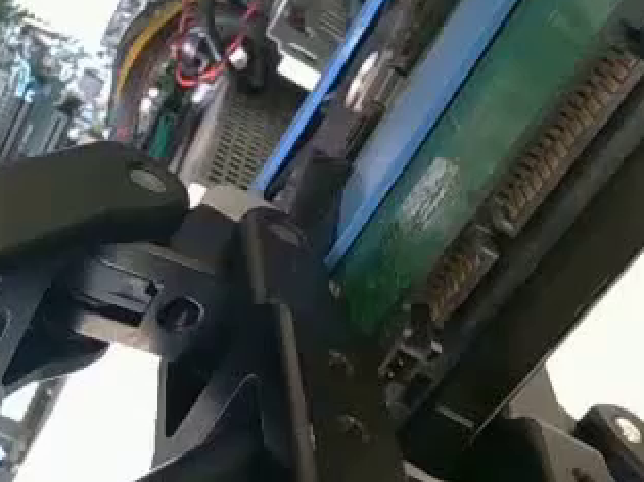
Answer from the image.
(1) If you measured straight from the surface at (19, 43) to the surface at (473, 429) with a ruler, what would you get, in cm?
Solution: 38.0
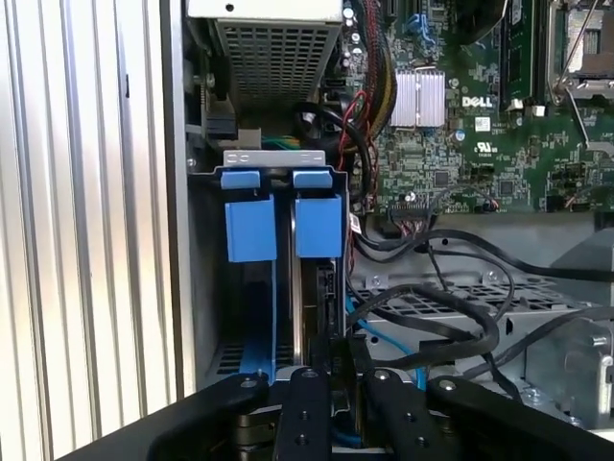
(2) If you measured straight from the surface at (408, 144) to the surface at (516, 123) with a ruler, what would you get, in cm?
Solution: 9.4
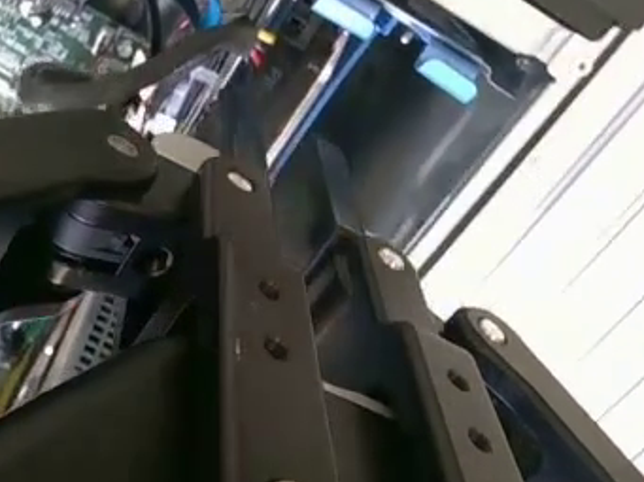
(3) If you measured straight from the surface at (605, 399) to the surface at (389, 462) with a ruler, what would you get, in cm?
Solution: 40.5
